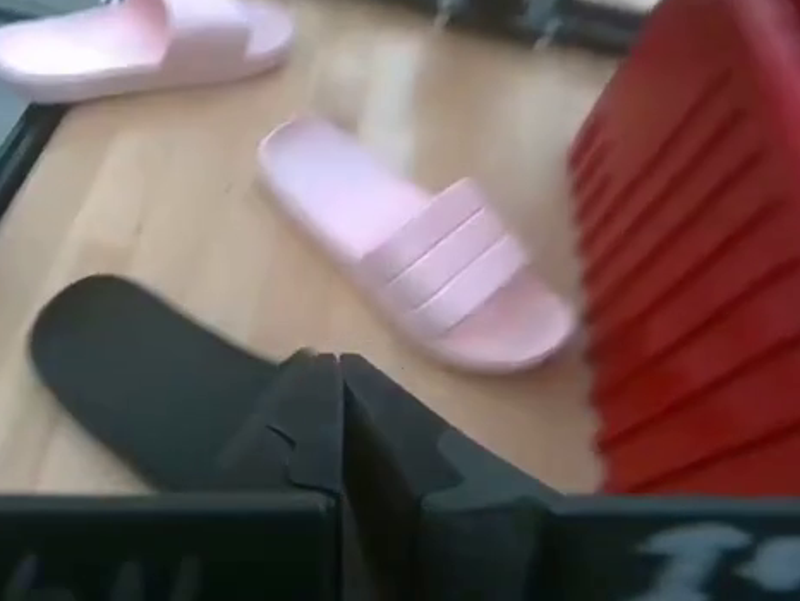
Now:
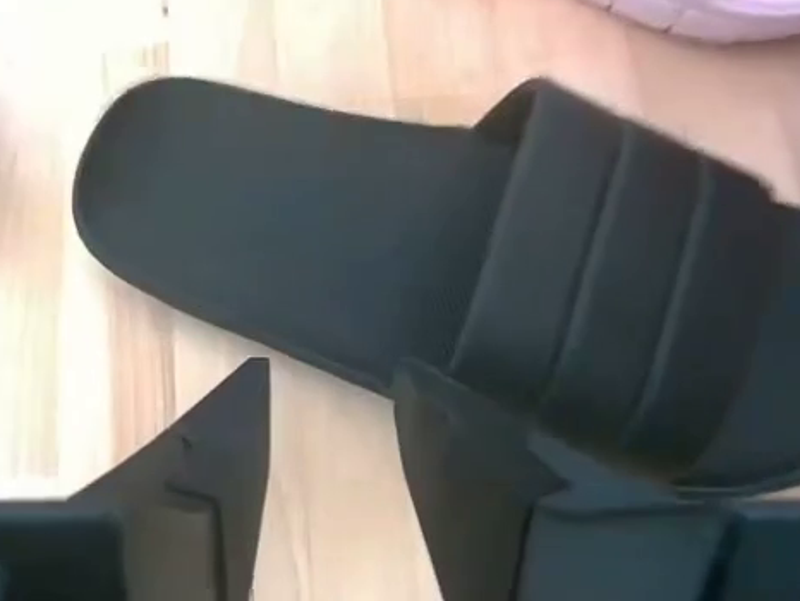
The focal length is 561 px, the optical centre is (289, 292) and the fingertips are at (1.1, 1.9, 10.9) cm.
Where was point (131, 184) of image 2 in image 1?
[71, 330]
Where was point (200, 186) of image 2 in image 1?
[111, 346]
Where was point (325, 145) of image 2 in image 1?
[191, 347]
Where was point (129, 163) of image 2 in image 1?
[75, 318]
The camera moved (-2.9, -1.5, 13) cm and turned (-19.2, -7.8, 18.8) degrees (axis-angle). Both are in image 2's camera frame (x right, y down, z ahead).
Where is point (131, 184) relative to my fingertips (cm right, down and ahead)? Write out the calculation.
Same point in image 1: (71, 330)
Lens distortion: small, but there's too little parallax to triangulate reliably
Estimated depth ≈ 19.5 cm
Right of the camera = (x - centre x) * depth / focal length = (131 - 289) * 19.5 / 561 = -5.5 cm
Down from the camera = (y - centre y) * depth / focal length = (184 - 292) * 19.5 / 561 = -3.8 cm
Offset = (right, down, depth) - fingertips = (-5.5, -3.8, 19.5) - (1.1, 1.9, 10.9) = (-6.6, -5.7, 8.6) cm
Between the fingers? no
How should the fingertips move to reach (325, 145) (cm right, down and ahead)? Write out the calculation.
Same point in image 1: (191, 347)
Lens distortion: small
Corrected for the turn = (191, 347) rotated by (19.2, 7.8, -18.8) degrees = (259, 177)
Shift in x = 259 - 325 = -66 px
Pixels from centre = 259 - 289 = -30 px
Depth = (focal length * move right - pixels from centre * move ahead) / shift = (561 * (-2.9) - (-30) * 13) / (-66) = (-1626.9 - (-390)) / (-66) = -1236.9 / (-66) = 18.7 cm
Right of the camera = (x - centre x) * depth / focal length = (325 - 289) * 18.7 / 561 = 1.2 cm
Down from the camera = (y - centre y) * depth / focal length = (145 - 292) * 18.7 / 561 = -4.9 cm
Offset = (right, down, depth) - fingertips = (1.2, -4.9, 18.7) - (1.1, 1.9, 10.9) = (0.1, -6.8, 7.8) cm
Between the fingers? no
